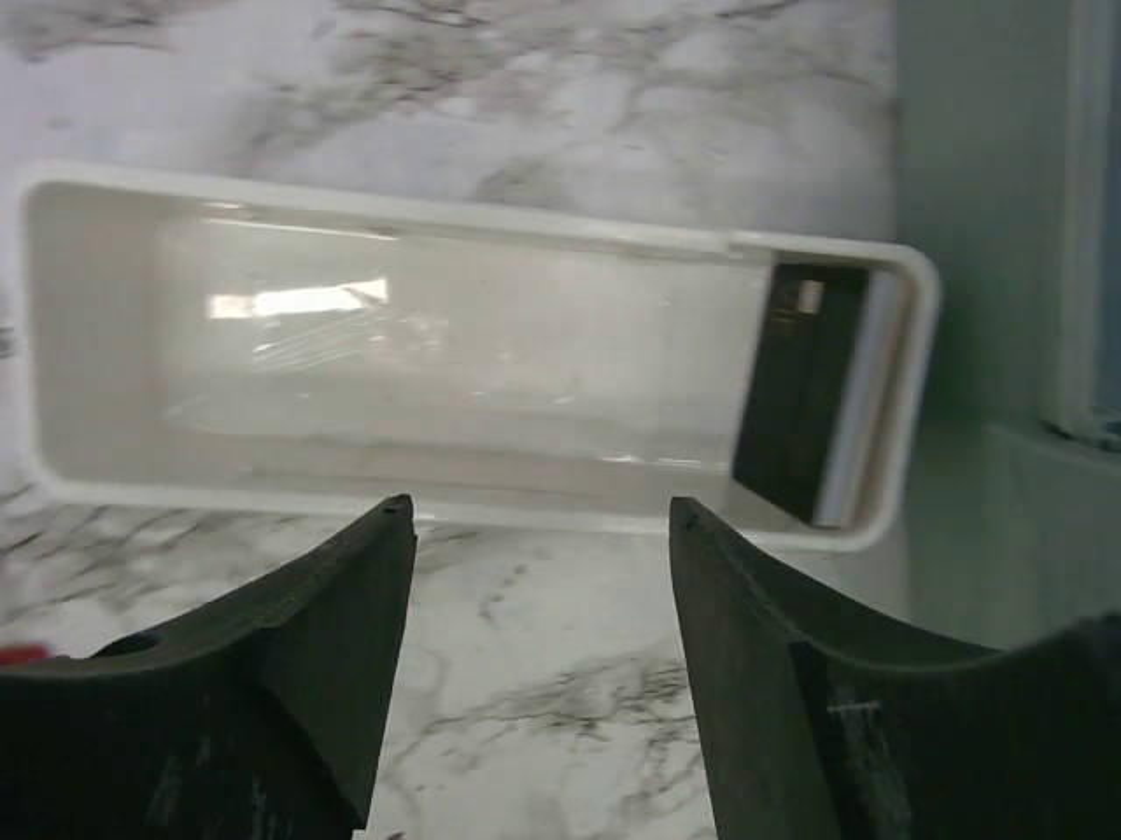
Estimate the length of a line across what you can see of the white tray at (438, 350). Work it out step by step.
Real size ≈ 26.9 cm
Edges: (20, 341), (912, 431)
Apparent size = sqrt((912 - 20)^2 + (431 - 341)^2) = 897 px
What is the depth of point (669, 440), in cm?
27.9
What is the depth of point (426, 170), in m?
0.249
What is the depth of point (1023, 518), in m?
0.189
